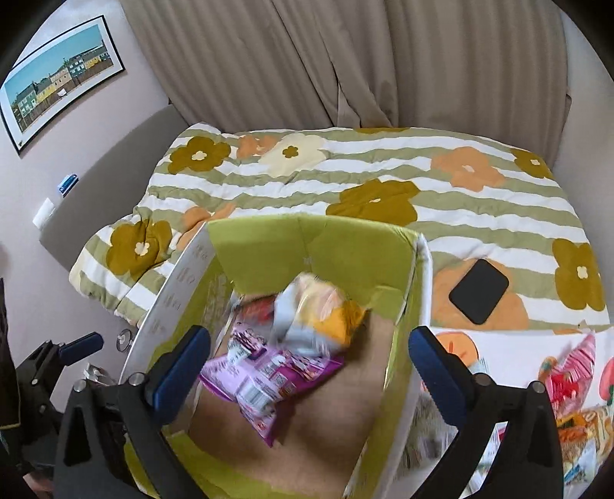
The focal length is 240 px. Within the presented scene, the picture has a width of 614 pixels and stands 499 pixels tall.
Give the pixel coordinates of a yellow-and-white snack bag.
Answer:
(322,315)

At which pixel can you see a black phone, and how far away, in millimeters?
[479,296], 421 millimeters

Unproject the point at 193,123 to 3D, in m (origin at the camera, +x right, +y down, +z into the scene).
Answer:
(-0.711, -0.862, 1.160)

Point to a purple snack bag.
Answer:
(268, 376)

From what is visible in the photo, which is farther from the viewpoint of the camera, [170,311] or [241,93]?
[241,93]

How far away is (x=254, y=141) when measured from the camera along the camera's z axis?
1.044m

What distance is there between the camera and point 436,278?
1.546 ft

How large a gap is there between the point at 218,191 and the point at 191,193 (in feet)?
0.354

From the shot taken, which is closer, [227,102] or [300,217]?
[300,217]

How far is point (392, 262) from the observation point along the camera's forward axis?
0.215 meters

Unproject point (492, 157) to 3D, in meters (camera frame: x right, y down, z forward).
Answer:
(0.732, -0.408, 0.643)

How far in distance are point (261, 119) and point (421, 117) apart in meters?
0.882

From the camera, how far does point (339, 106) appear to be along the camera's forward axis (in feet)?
3.100

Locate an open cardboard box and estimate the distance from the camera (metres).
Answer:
(420, 269), 0.171 metres

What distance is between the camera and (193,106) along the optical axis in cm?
106.9

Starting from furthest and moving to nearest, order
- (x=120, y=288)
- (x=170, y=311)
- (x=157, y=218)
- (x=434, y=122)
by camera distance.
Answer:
(x=434, y=122)
(x=157, y=218)
(x=120, y=288)
(x=170, y=311)

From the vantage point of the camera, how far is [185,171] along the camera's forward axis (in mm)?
867

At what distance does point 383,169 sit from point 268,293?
0.635 meters

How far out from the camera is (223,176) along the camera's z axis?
889 mm

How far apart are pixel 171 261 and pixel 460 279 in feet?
2.656

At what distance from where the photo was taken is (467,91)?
67.0 cm
